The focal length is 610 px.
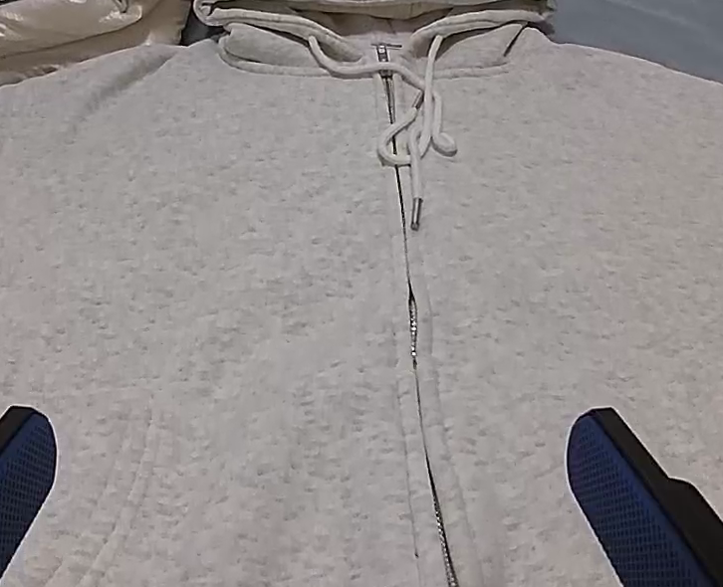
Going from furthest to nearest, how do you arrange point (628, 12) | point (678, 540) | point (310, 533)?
point (628, 12) > point (310, 533) > point (678, 540)

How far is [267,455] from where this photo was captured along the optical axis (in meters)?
0.256

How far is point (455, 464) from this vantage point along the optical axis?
0.250 m

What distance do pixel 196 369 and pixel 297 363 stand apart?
0.050 metres

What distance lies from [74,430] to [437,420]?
0.555 feet

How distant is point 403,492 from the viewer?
0.776 feet

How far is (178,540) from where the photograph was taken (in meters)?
0.227

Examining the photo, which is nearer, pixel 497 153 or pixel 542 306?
pixel 542 306

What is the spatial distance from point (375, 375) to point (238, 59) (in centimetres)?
30.4

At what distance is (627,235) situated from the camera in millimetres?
357

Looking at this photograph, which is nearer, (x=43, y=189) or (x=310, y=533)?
(x=310, y=533)

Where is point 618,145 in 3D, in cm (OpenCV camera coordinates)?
(18.9, -10.3, 40.9)

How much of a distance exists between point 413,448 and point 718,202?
287mm

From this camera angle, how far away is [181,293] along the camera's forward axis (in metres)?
0.324

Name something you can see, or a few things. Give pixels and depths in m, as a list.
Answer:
- light grey zip-up hoodie (290, 284): 0.330 m

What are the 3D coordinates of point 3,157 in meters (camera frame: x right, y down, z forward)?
(-0.262, -0.097, 0.388)

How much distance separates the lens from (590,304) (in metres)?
0.324

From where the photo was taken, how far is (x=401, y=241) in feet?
1.146
